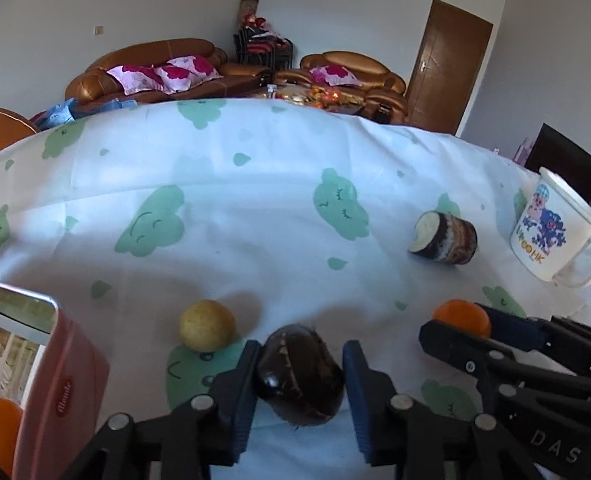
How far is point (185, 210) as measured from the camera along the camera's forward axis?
195 mm

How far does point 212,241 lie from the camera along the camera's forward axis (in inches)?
7.14

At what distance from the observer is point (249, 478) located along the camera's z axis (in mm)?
82

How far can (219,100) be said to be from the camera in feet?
0.743

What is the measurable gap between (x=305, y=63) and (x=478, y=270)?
150.03 inches

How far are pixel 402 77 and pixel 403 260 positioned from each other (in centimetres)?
406.7

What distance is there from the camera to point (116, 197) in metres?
0.187

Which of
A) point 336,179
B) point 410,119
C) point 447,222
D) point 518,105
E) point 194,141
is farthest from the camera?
point 410,119

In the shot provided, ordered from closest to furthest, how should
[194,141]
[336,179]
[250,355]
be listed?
[250,355] < [194,141] < [336,179]

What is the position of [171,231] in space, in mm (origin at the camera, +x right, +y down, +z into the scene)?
(-85, -7, 183)

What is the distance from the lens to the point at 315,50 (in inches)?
131.06

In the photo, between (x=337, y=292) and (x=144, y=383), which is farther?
(x=337, y=292)

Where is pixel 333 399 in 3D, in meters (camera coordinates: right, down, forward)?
(0.014, 0.059, 0.093)

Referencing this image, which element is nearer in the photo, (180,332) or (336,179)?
(180,332)

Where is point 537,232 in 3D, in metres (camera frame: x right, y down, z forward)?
(0.243, -0.018, 0.210)

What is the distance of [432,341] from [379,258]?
0.259 ft

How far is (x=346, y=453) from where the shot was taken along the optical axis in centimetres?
9.5

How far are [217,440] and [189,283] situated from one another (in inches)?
4.16

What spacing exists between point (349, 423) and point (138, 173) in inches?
8.64

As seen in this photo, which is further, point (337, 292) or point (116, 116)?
point (116, 116)

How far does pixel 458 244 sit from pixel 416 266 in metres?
0.036

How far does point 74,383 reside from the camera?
7.6 cm

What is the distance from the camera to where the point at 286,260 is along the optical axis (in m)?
0.180
